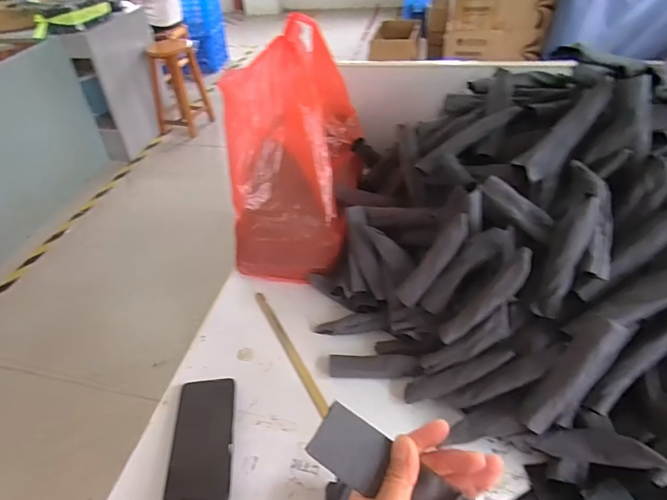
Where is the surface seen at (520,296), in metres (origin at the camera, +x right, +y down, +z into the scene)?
(0.225, 0.057, 0.562)

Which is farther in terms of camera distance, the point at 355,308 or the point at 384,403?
the point at 355,308

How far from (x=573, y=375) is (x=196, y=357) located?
1.637ft

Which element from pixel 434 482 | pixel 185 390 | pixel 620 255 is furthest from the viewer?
pixel 185 390

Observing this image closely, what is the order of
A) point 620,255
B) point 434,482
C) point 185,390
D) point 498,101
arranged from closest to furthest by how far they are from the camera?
1. point 434,482
2. point 620,255
3. point 185,390
4. point 498,101

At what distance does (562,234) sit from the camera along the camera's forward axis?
1.734 feet

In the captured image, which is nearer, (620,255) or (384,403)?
(620,255)

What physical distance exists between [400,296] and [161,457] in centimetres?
38.2

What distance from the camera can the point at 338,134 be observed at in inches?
33.25

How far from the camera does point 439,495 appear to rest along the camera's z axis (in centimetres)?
33.3

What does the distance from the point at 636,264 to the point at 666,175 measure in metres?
0.105

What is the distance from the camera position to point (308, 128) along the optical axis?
0.680 metres

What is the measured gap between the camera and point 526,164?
0.567 metres

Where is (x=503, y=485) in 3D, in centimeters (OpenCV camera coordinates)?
(19.5, 27.4, 53.6)

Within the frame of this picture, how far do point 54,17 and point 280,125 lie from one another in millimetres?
2302

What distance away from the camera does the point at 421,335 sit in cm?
62.3

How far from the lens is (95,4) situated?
2.320m

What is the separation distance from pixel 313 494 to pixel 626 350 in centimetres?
38.4

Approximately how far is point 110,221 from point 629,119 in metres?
2.151

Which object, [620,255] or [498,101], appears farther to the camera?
[498,101]

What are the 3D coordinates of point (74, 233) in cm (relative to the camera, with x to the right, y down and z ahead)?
(-132.0, -8.2, 215.1)

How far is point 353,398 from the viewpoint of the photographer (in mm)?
619

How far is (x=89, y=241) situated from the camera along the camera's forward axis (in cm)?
202.3
